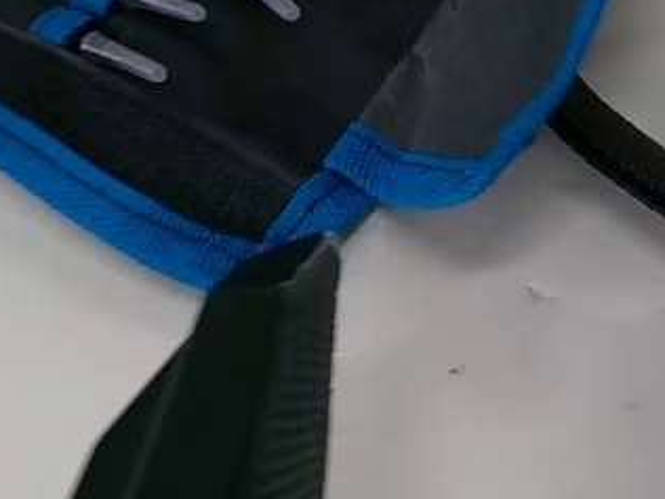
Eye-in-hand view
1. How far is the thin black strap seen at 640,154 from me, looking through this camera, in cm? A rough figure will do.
The camera is 13cm from the thin black strap seen at 640,154.
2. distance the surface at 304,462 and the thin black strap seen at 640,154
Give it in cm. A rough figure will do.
8cm
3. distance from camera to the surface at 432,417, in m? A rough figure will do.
Maybe 0.13m.
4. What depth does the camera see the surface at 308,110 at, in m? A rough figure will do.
Roughly 0.15m from the viewpoint.
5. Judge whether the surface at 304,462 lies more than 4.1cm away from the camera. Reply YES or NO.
YES
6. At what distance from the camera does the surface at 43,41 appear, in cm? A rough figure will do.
It's about 18cm away.
